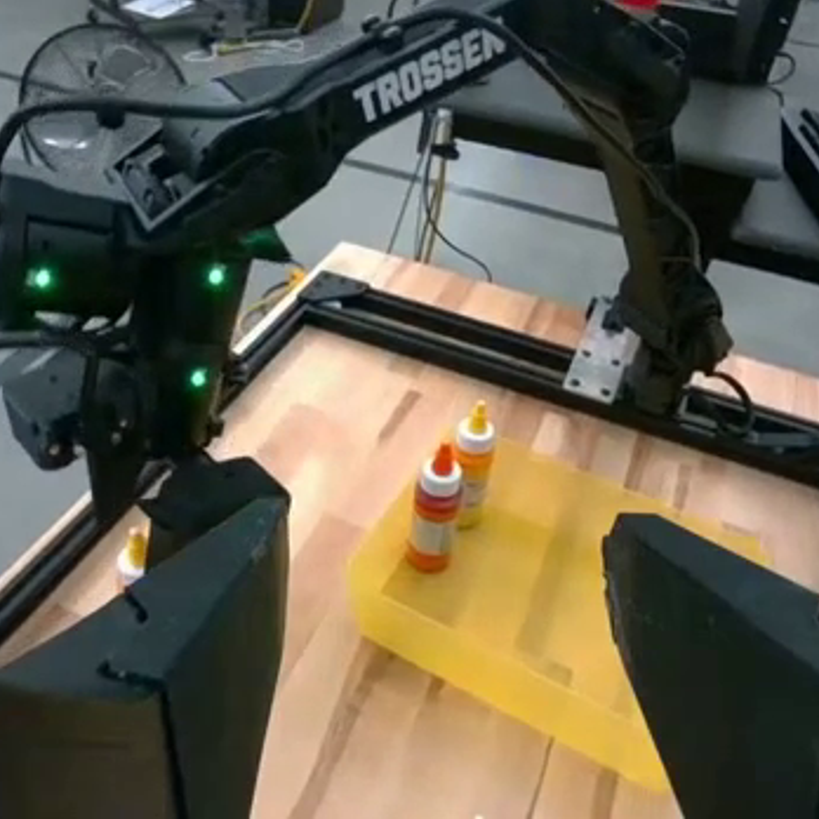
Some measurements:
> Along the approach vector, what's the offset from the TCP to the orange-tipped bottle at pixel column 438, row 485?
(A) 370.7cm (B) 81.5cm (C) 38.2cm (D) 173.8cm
C
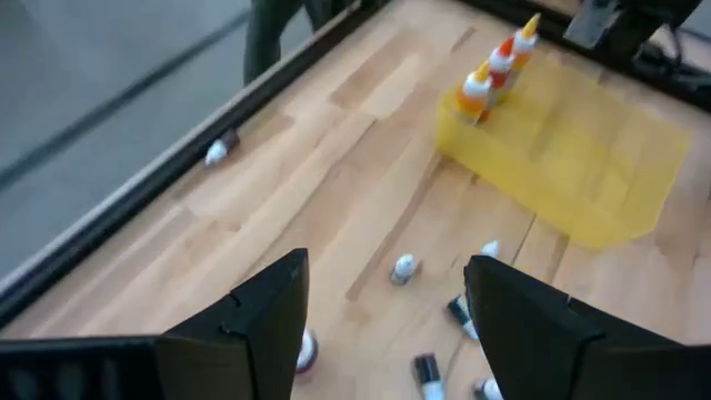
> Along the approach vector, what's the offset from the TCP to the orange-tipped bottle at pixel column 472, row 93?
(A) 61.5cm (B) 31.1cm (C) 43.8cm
B
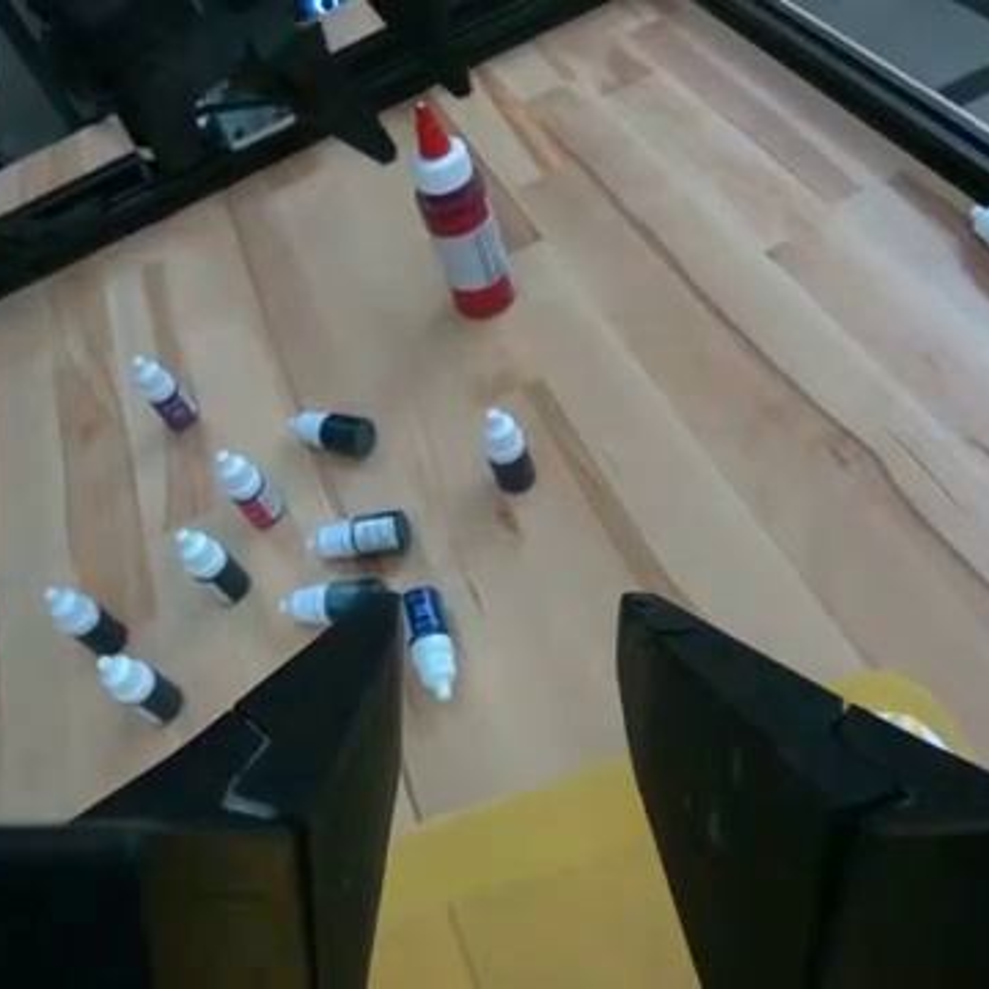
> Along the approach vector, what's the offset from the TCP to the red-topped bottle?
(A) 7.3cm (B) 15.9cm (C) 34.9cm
C
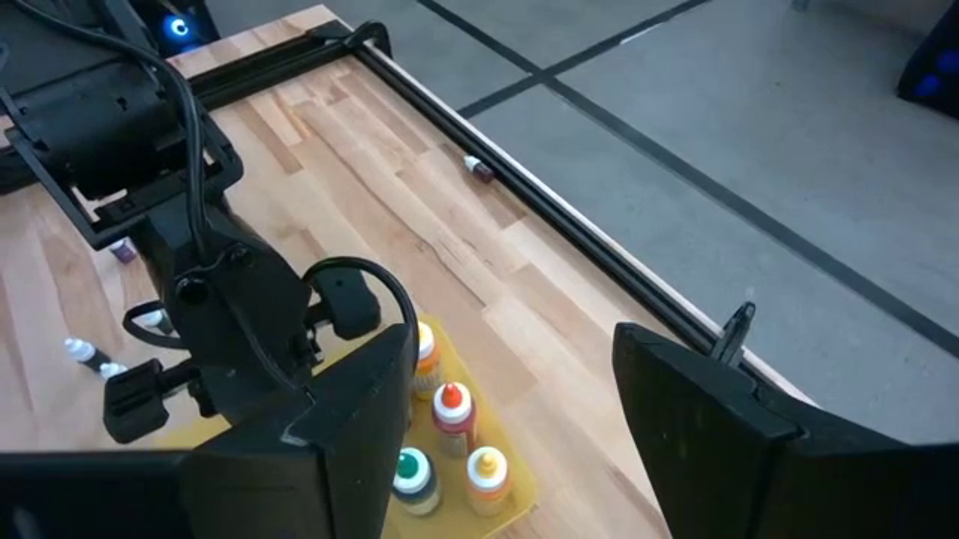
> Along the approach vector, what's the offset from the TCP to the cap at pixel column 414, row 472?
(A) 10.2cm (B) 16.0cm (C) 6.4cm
B
